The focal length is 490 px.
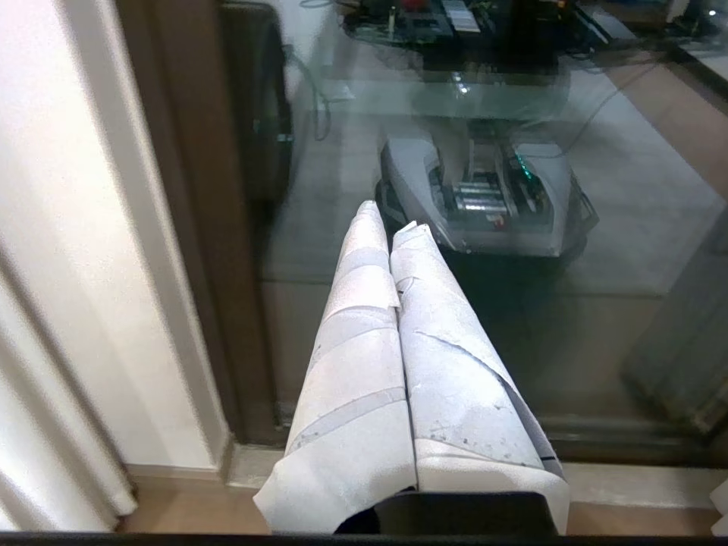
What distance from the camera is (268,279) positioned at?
73.6 cm

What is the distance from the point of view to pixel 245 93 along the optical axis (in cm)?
55.6

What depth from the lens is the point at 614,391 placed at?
958 millimetres

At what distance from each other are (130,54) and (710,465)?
4.175 feet

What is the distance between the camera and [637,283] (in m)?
0.776

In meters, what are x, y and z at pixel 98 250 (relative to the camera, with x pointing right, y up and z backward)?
(-0.319, 0.027, -0.579)

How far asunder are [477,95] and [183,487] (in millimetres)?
874

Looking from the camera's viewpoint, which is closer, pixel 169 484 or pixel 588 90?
pixel 588 90

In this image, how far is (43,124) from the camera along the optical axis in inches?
18.68

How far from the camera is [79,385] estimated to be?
757 mm

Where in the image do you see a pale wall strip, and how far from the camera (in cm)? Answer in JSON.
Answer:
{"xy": [48, 227], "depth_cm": 55.7}

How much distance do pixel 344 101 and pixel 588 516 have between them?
891mm

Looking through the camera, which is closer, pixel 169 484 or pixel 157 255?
pixel 157 255

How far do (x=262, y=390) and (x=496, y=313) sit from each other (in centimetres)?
43.7

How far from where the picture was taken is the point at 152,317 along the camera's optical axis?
0.653 meters

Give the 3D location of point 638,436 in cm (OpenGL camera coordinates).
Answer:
(56.5, -33.8, -102.9)

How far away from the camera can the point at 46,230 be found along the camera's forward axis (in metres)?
0.559
